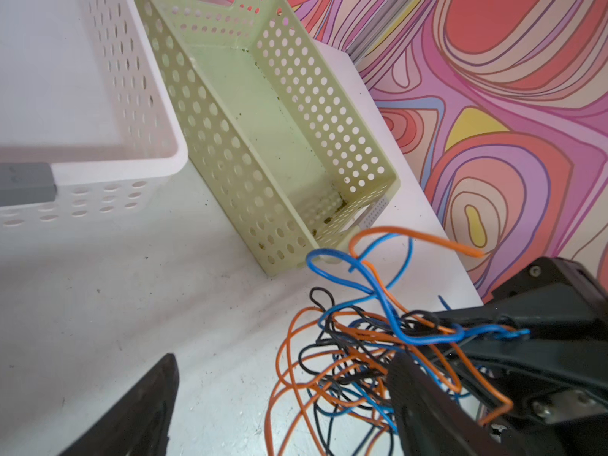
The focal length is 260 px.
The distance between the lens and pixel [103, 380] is 0.147 metres.
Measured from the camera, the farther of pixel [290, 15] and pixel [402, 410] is pixel [290, 15].
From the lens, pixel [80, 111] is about 0.188 metres away.
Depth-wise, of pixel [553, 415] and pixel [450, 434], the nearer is pixel [450, 434].
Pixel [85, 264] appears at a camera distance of 0.160 metres.
